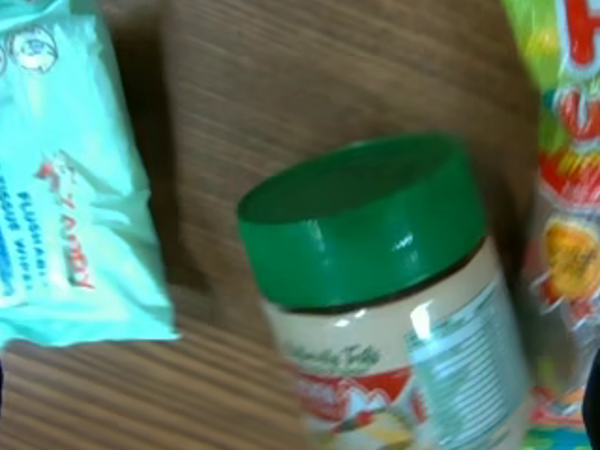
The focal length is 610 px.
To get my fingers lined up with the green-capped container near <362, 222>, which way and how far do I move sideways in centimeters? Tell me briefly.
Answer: 1.6 centimetres right or so.
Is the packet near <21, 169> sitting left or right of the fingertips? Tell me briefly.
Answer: Left for the packet near <21, 169>.
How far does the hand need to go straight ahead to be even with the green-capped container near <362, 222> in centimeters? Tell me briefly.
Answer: 5.1 centimetres or so.
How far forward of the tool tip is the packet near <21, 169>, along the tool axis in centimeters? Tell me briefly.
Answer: 9.4 centimetres along the approach axis.
